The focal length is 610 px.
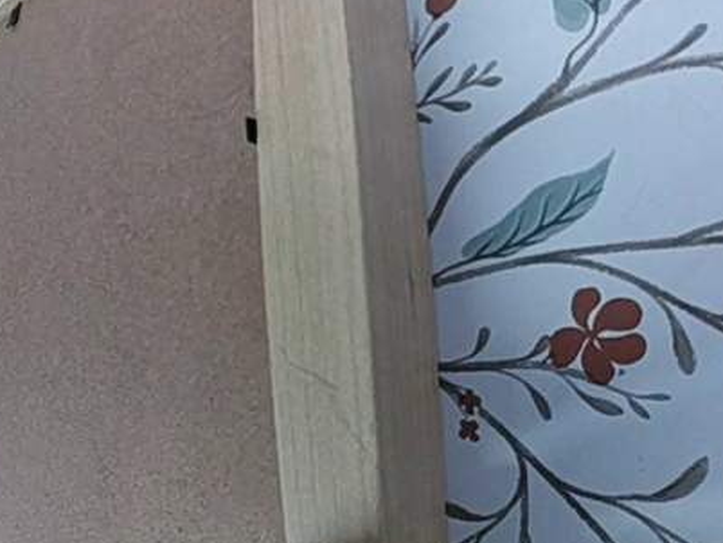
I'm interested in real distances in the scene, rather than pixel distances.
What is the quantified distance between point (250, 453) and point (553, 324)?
0.060 m

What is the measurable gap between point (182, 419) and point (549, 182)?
0.278ft

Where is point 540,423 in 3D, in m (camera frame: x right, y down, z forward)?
(0.030, 0.025, 0.098)

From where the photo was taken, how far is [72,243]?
138 mm

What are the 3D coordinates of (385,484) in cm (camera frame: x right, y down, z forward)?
(0.4, 3.2, 8.7)

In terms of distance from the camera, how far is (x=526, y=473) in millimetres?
99

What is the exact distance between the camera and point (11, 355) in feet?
0.500

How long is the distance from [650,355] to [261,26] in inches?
3.36

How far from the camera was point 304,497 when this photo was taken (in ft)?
0.302

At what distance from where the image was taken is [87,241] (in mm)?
135

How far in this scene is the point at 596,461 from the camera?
0.093 m

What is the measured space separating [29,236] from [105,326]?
0.040 meters

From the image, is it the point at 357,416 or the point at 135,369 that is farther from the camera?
the point at 135,369

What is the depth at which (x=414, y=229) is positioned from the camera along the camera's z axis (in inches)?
4.07

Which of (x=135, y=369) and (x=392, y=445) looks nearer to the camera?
(x=392, y=445)

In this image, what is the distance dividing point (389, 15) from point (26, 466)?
14.9cm

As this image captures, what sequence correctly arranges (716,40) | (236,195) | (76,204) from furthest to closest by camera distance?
(76,204)
(236,195)
(716,40)

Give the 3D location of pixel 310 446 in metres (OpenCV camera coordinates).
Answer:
(-0.008, 0.027, 0.092)

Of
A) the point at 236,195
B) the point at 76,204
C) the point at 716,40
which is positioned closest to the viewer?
the point at 716,40

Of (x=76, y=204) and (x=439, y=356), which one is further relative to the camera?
(x=76, y=204)

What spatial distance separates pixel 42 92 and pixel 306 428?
12.1 cm

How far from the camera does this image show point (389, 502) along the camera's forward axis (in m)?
0.088

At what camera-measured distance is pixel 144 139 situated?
127 millimetres
